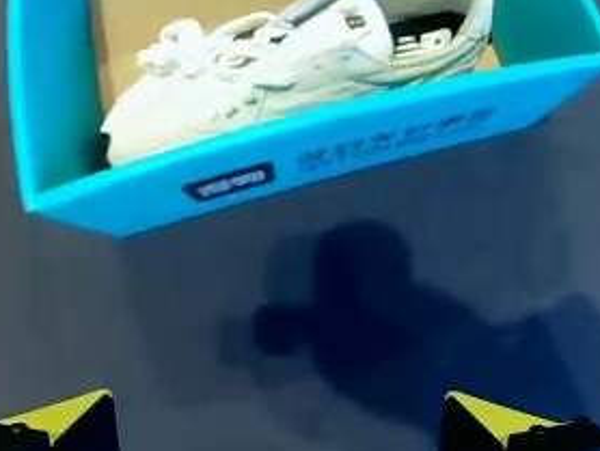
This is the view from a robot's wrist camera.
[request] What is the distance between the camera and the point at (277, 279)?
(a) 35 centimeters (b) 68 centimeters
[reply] (a)
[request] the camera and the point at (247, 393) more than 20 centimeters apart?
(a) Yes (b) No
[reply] (a)
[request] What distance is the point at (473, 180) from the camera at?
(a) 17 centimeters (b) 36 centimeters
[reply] (b)
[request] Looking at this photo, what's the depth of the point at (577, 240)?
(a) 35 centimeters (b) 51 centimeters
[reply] (a)
